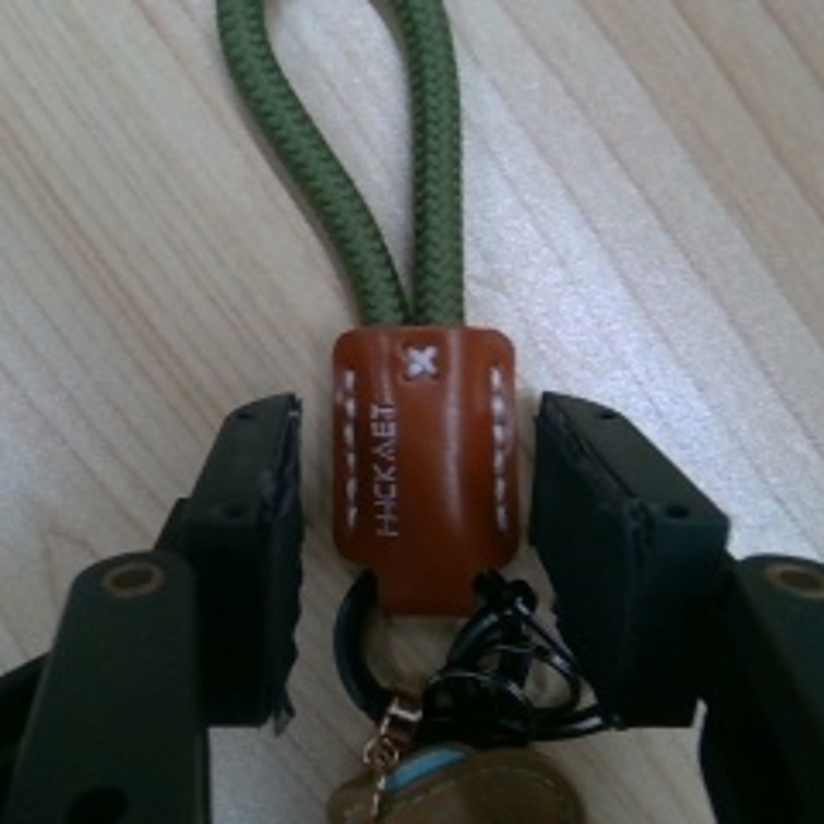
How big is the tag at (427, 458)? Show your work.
Physical size ≈ 3.8 cm
Endpoints: (427, 327), (427, 612)
Apparent size = 612 - 327 = 285 px
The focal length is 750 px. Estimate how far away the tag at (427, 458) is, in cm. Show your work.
Distance from the camera = focal length * physical size / apparent size = 750 * 3.8 / 285 = 10.0 cm
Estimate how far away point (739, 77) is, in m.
0.11
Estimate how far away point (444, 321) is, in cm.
10.4
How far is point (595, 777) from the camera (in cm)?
11.1
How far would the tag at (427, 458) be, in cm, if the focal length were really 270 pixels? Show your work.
Distance from the camera = focal length * physical size / apparent size = 270 * 3.8 / 285 = 3.6 cm
